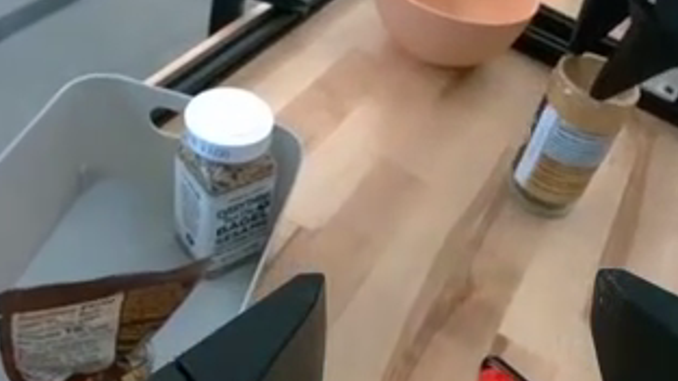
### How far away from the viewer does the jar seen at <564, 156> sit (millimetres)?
Close to 475 millimetres.

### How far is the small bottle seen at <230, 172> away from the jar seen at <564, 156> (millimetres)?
The distance is about 238 millimetres.

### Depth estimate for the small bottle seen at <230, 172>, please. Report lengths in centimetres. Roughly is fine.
It's roughly 37 centimetres from the lens.

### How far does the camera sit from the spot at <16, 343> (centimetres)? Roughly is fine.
About 28 centimetres.

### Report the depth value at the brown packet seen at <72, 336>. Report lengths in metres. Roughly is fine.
Maybe 0.29 metres.

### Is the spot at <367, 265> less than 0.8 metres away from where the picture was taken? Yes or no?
yes

